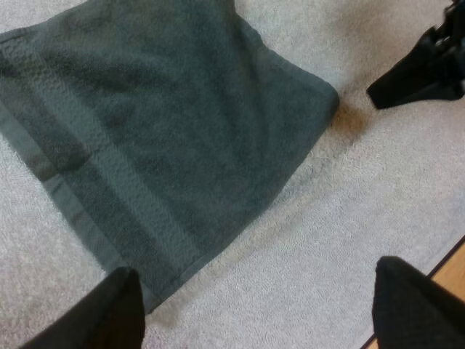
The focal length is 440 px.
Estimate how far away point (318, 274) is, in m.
0.421
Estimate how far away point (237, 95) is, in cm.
44.8
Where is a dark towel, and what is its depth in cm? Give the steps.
Pixel: (162, 126)
Edges: (61, 14), (255, 216)
Size in the image = sqrt((255 - 61)^2 + (216 - 14)^2) = 280 px
Real size: about 27.9 cm
Depth = focal length * real size / size in the image = 440 * 27.9 / 280 = 43.8 cm
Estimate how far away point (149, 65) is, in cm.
44.7
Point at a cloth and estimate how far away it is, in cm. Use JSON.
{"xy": [376, 190], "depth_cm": 46.6}
